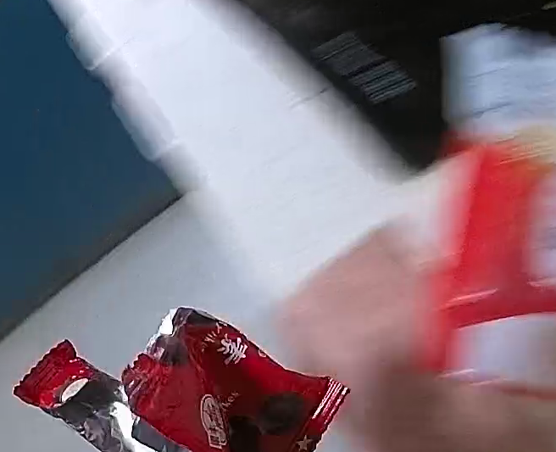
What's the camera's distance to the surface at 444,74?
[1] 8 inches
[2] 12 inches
[2] 12 inches
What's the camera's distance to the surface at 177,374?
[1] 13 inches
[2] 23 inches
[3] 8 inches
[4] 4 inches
[4] 4 inches
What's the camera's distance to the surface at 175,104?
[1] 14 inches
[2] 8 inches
[1] 14 inches
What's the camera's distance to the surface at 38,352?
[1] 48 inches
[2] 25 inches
[1] 48 inches
